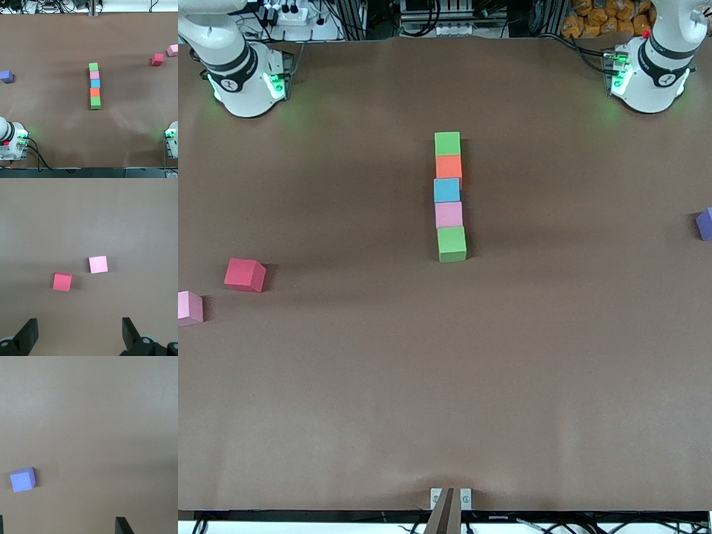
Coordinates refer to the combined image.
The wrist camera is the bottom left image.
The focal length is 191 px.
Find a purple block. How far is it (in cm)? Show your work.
Location: (22, 480)
Endpoints: (11, 482), (34, 477)
Size in the image = sqrt((34 - 11)^2 + (482 - 477)^2) = 24 px
Real size ≈ 7.8 cm
Distance from the camera = focal length * real size / size in the image = 191 * 7.8 / 24 = 62.1 cm
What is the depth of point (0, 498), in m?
0.684
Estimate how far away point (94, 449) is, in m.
0.639
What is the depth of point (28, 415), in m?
0.623
